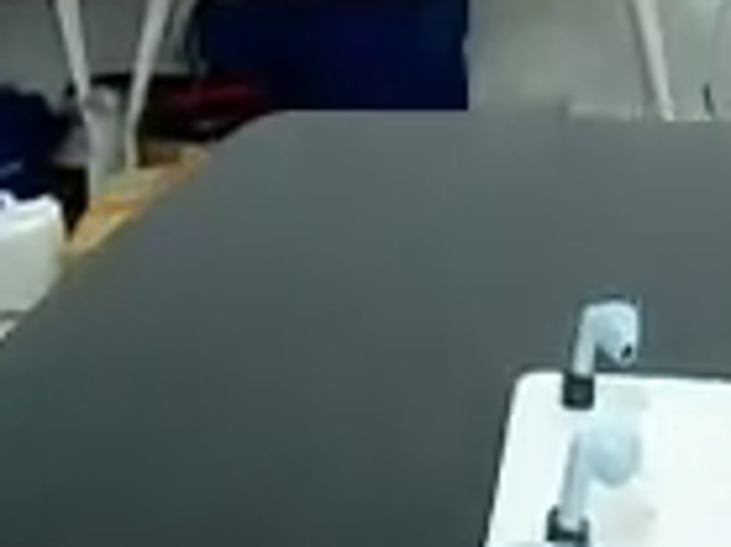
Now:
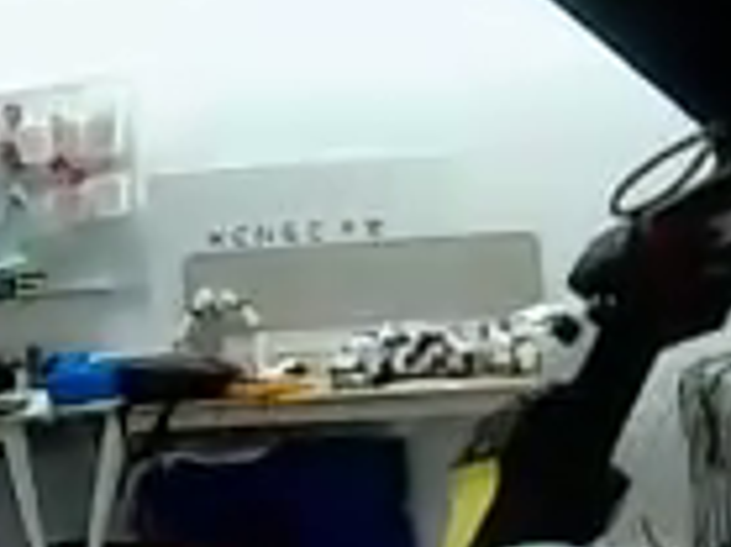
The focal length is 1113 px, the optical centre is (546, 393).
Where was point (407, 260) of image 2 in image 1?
out of view
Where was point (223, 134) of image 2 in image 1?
out of view
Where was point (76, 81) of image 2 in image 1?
out of view
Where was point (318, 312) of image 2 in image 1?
out of view
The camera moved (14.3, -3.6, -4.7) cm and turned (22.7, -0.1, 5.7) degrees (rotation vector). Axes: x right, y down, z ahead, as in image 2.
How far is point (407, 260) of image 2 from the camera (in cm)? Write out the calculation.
In image 1: out of view, so can't triangulate
Estimated depth ≈ 313.5 cm
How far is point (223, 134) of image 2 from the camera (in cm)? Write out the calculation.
In image 1: out of view, so can't triangulate
Estimated depth ≈ 316.8 cm
